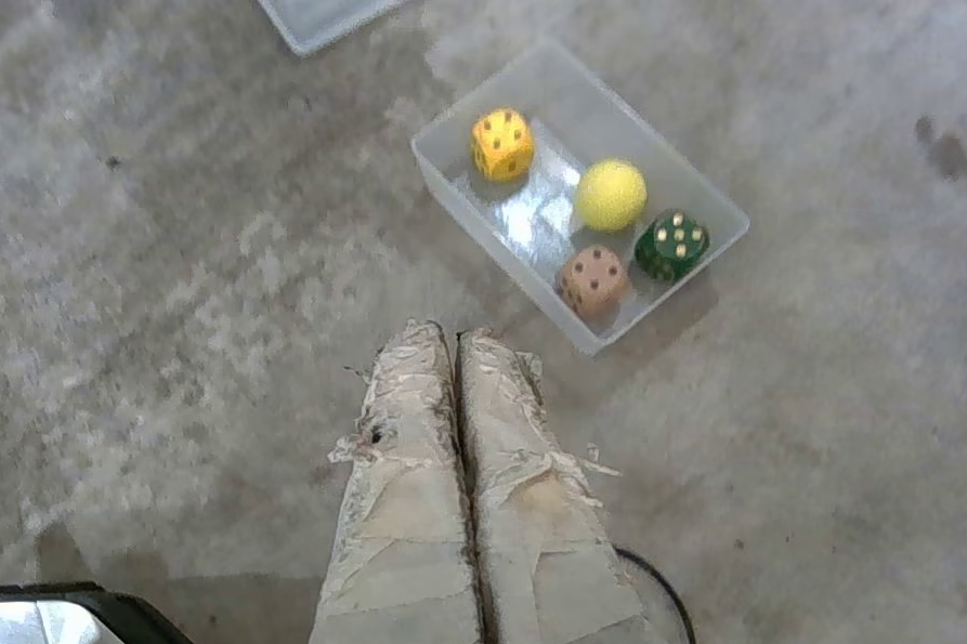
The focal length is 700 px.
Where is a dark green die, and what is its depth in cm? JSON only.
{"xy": [673, 246], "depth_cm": 63.1}
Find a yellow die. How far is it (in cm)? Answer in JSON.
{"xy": [502, 144], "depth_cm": 66.9}
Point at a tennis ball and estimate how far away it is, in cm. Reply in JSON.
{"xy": [610, 195], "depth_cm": 64.2}
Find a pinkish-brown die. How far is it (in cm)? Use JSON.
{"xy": [591, 281], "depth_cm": 63.1}
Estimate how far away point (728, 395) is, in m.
0.649
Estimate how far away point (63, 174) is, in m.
0.770
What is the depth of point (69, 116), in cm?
78.7
